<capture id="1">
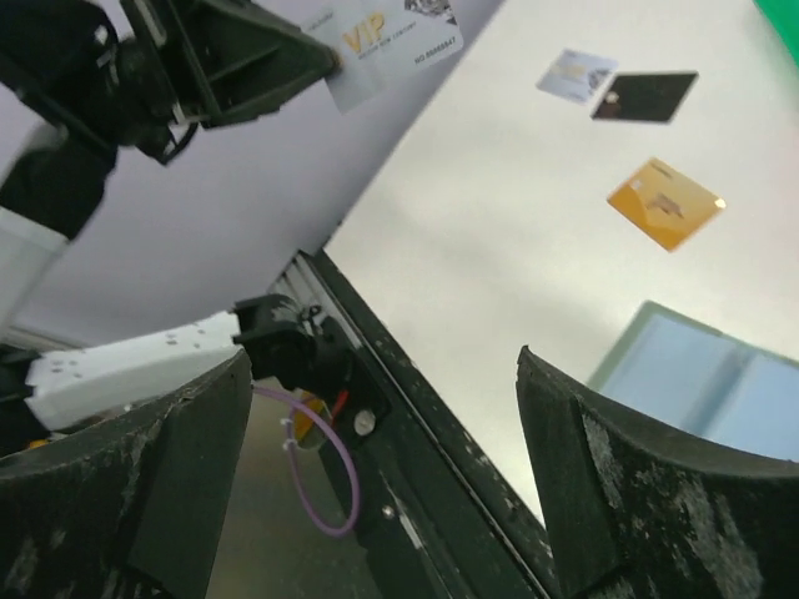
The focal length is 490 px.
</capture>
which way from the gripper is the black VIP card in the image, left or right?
right
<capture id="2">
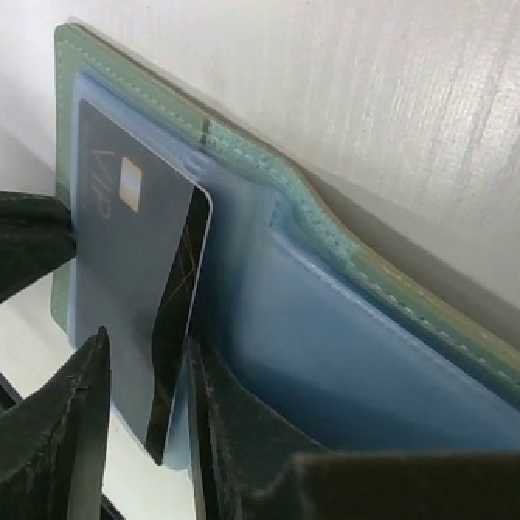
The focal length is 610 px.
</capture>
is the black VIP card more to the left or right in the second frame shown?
left
